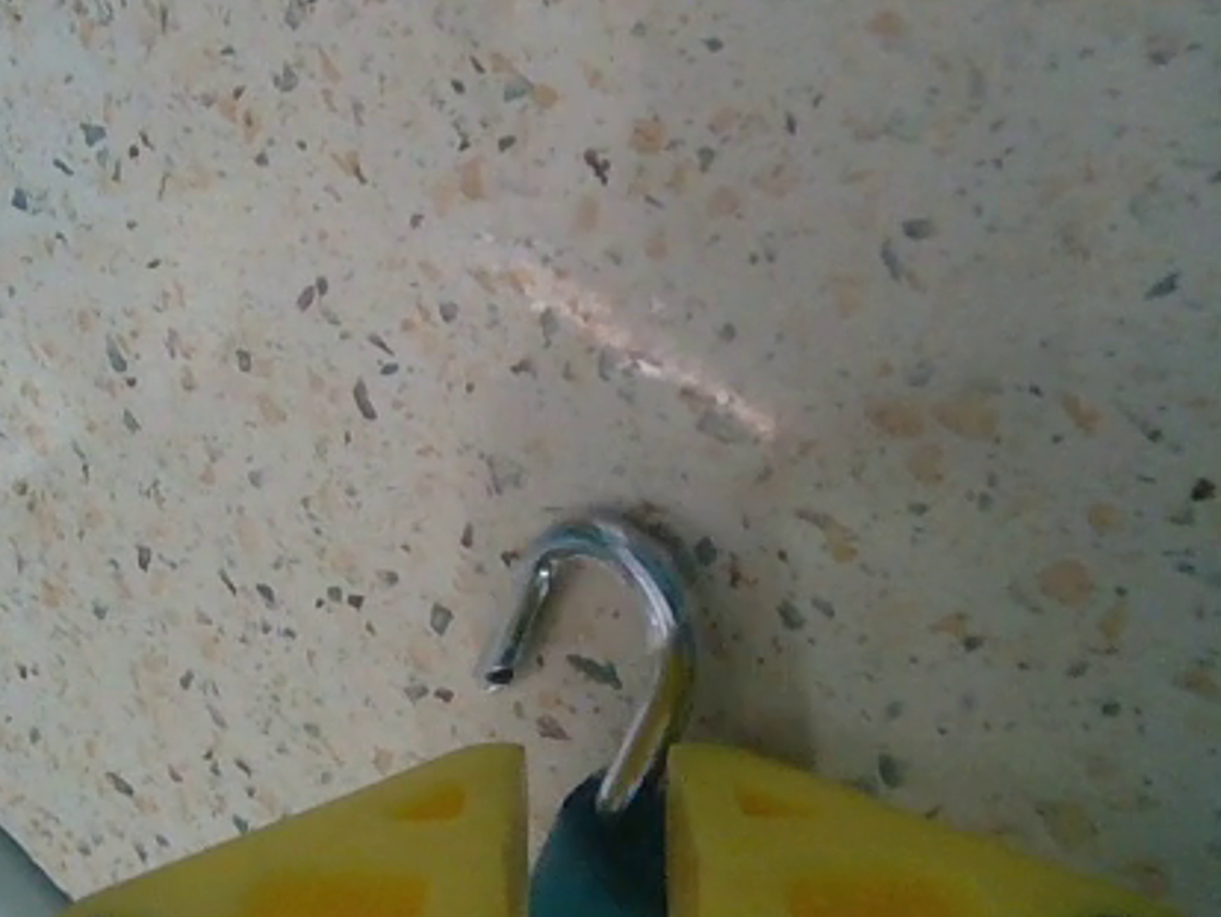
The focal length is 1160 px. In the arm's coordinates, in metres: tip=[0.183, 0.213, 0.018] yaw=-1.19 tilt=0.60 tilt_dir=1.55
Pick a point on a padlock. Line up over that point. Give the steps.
Padlock: at (670, 638)
Where the gripper would land: (633, 765)
Error right in the picture ≈ 0.002 m
Error up in the picture ≈ 0.010 m
Picture right, in the arm's axes = (cos(yaw), sin(yaw)) = (cos(-1.19), sin(-1.19)) = (0.372, -0.928)
Picture up, in the arm's axes = (-sin(yaw), cos(yaw)) = (0.928, 0.372)
Move = error right × picture right + error up × picture up = 0.002 × (0.372, -0.928) + 0.010 × (0.928, 0.372) = (0.010, 0.002) m
Goal = tip + move = (0.183, 0.213) + (0.010, 0.002) = (0.193, 0.215) m
Distance to move = √(0.010² + 0.002²) = 0.010 m
Lined up to begin with (within 0.02 m)? 0.010 < 0.02, so yes
